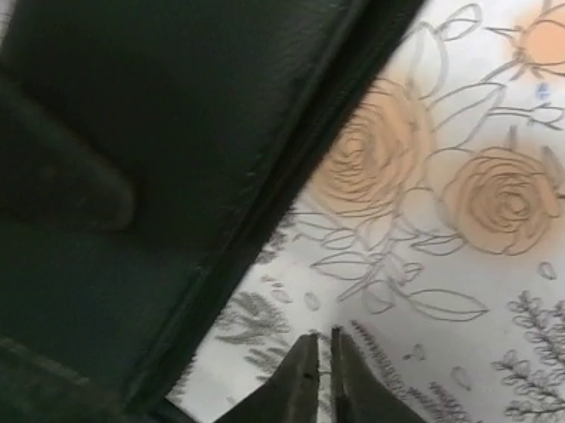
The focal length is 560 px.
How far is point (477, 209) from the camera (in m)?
0.142
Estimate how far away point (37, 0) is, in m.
0.155
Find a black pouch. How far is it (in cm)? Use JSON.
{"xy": [209, 55], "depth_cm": 13.8}
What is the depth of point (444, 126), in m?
0.141
